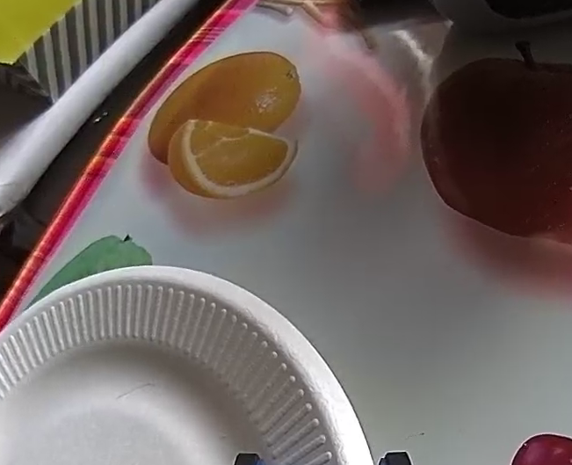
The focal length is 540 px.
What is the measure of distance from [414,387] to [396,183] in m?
0.07

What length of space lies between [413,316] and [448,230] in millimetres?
28

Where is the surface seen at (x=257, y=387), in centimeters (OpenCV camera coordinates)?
(-0.7, 3.8, 13.0)

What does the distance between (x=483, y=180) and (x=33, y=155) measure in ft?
0.77

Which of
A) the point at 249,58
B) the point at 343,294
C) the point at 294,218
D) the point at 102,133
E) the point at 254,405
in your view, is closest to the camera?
the point at 254,405

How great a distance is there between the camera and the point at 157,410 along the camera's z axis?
0.472ft

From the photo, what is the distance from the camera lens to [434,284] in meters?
0.14

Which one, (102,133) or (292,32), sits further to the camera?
(102,133)

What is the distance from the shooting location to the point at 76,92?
0.952 feet

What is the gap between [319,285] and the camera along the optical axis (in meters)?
0.16

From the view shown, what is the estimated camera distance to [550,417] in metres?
0.12

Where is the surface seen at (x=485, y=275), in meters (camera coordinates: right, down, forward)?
(0.054, 0.011, 0.141)

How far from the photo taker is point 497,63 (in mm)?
183

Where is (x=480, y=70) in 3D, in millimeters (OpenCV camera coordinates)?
(69, -61, 184)

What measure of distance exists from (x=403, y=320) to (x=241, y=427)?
0.169ft

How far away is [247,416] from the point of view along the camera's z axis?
0.425ft

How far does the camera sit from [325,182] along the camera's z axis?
0.18 metres

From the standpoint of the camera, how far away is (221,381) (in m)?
0.14

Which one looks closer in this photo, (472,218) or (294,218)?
(472,218)

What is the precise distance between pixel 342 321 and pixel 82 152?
223mm

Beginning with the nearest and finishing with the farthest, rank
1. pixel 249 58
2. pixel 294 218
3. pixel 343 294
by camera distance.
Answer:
pixel 343 294 < pixel 294 218 < pixel 249 58

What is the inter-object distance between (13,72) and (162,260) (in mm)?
176

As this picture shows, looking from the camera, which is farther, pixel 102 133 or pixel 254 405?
pixel 102 133
